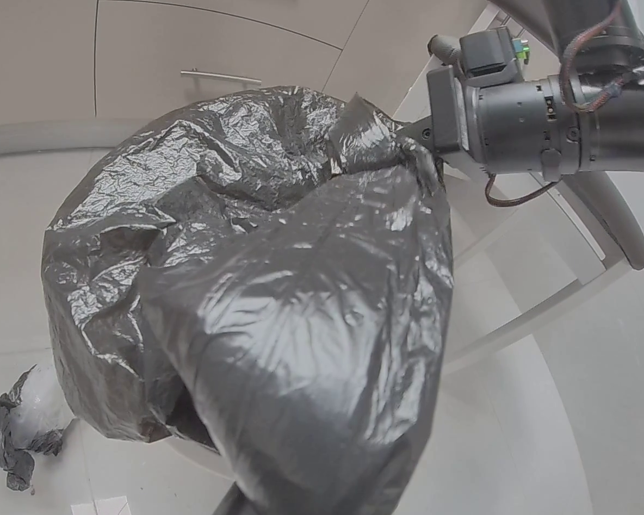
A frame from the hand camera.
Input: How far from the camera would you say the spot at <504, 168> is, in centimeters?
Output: 16 cm.
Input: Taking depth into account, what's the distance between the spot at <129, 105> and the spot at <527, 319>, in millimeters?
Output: It comes to 773 mm.
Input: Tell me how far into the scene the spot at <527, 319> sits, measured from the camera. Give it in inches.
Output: 15 in, roughly.
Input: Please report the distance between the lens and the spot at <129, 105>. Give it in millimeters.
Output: Depth: 427 mm.
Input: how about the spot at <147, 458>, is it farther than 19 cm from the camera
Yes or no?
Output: Yes.
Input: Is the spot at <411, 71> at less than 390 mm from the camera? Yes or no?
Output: No.
